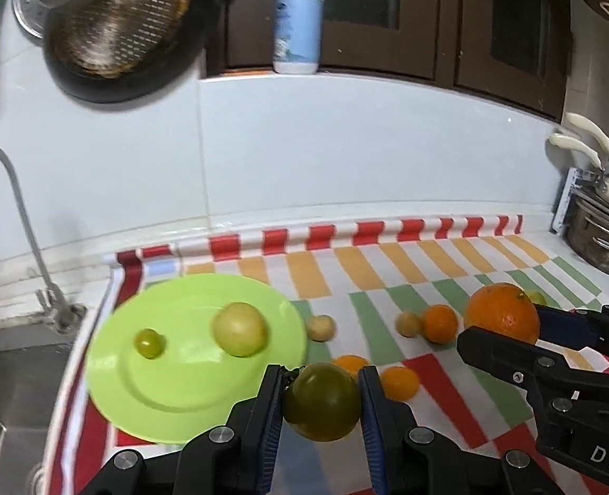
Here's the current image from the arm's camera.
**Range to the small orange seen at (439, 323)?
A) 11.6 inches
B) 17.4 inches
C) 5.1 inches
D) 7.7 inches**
A)

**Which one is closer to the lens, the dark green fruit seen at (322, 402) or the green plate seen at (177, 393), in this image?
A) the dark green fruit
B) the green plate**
A)

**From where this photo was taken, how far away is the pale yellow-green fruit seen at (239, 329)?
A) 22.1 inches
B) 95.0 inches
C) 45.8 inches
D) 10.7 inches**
D)

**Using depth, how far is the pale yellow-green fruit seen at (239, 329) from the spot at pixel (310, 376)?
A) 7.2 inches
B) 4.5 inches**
A)

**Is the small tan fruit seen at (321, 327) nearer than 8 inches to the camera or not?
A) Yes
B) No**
B)

